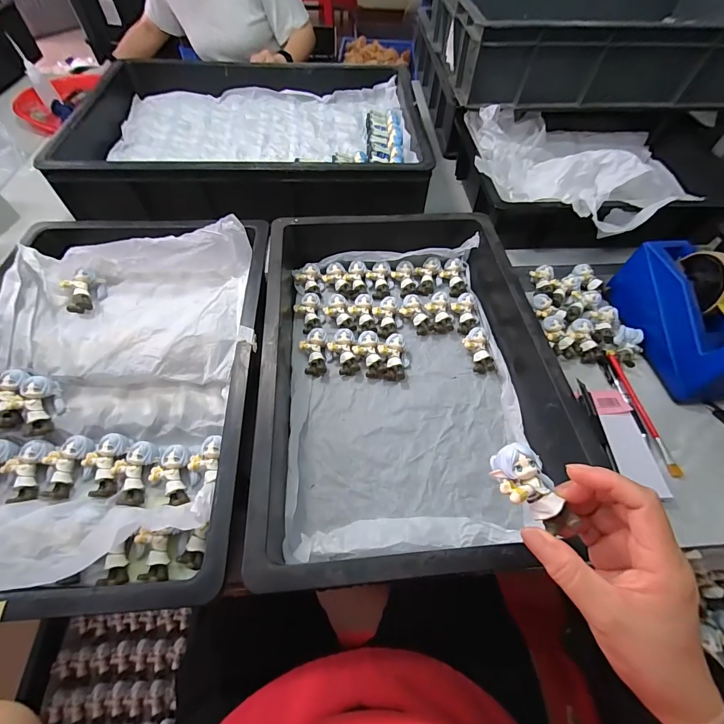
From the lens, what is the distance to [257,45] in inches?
41.92

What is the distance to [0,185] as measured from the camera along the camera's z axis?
0.789m

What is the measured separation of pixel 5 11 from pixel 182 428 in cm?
126.1

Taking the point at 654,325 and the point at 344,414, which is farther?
the point at 654,325

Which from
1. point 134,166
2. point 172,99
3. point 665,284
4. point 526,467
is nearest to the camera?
point 526,467

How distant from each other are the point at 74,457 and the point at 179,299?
209 mm

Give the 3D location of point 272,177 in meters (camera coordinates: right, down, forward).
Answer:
(-0.135, -0.276, 0.530)

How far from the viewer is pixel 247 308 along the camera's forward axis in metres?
0.409

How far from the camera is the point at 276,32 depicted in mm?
1054

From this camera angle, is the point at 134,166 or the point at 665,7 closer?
the point at 134,166

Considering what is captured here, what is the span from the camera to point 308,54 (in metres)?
1.122

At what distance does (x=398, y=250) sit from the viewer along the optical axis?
560mm

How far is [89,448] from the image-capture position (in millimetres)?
390

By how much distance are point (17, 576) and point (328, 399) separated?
326 millimetres

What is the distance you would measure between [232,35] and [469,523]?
1.413 meters

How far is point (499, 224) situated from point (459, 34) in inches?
14.31

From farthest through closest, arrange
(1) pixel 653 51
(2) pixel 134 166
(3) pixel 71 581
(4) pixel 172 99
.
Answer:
(4) pixel 172 99 > (1) pixel 653 51 > (2) pixel 134 166 > (3) pixel 71 581

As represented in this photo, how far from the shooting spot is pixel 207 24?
105.2 centimetres

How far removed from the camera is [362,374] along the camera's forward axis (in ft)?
1.509

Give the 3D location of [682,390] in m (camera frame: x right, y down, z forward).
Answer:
(0.409, 0.036, 0.453)

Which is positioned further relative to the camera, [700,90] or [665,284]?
[700,90]

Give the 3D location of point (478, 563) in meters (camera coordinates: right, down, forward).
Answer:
(0.089, 0.155, 0.273)

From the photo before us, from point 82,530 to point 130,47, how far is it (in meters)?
1.678
